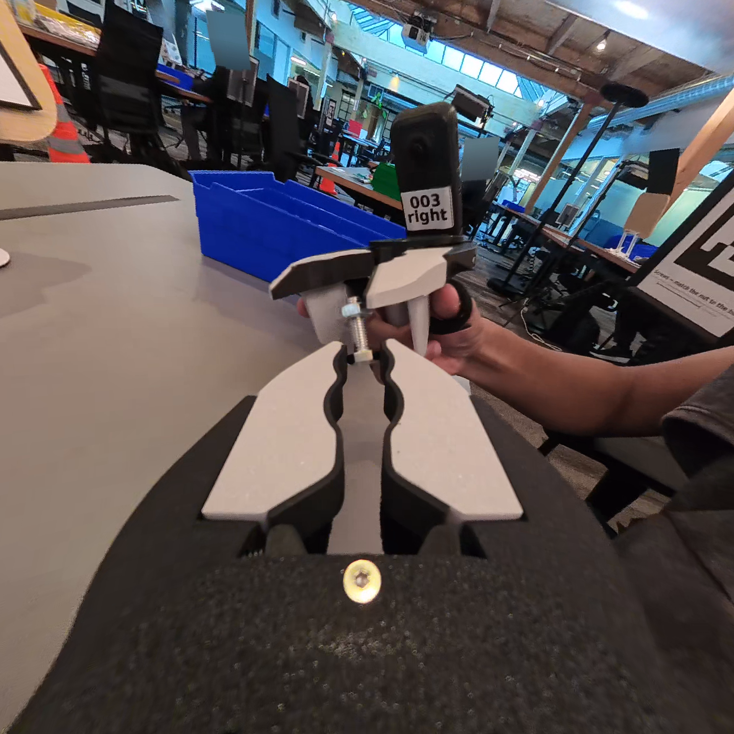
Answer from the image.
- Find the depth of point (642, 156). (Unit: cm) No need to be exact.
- Estimated at 486cm.
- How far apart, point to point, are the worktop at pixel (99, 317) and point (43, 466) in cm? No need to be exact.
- Roughly 16cm in a straight line.
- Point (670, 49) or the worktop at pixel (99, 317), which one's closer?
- The worktop at pixel (99, 317) is nearer.
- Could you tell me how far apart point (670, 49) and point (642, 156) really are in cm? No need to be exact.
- Around 253cm, point to point.
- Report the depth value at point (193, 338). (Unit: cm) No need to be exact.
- 30cm from the camera.
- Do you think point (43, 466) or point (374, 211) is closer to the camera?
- The nearer one is point (43, 466).
